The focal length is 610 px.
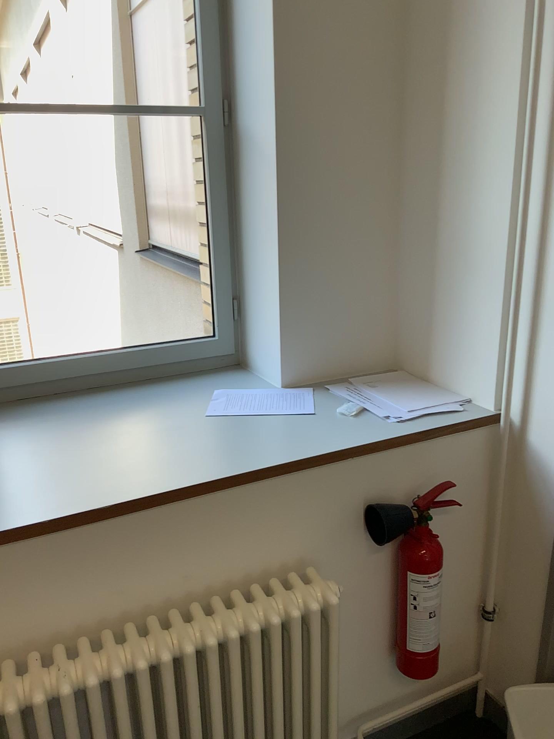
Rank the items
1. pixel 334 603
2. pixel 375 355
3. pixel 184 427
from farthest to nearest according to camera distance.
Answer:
1. pixel 375 355
2. pixel 184 427
3. pixel 334 603

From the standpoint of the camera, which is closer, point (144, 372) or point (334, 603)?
point (334, 603)

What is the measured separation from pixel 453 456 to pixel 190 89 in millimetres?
1457

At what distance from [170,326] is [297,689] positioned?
314 centimetres

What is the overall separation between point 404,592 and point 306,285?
0.88 m

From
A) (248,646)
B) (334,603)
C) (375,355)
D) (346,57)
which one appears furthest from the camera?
(375,355)

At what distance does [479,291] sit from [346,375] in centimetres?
50

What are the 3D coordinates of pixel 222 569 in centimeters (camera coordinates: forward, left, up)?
(138, 12, -47)

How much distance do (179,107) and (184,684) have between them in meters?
1.54

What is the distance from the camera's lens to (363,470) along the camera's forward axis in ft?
4.88

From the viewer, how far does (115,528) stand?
48.9 inches

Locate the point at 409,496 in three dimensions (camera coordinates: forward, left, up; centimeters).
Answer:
(157, -34, -35)

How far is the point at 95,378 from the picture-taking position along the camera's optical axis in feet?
6.21

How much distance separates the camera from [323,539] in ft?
4.89

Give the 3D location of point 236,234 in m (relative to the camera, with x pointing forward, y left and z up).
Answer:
(1.99, 0.13, 0.41)

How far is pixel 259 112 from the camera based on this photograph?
5.60 ft

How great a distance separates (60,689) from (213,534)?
407mm

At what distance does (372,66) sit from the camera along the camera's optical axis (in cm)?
172

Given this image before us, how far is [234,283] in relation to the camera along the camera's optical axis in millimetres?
2057

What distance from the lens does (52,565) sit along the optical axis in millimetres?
1203

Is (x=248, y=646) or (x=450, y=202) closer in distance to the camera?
(x=248, y=646)

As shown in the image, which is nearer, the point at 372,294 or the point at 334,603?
the point at 334,603

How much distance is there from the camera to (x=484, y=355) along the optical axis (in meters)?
1.62
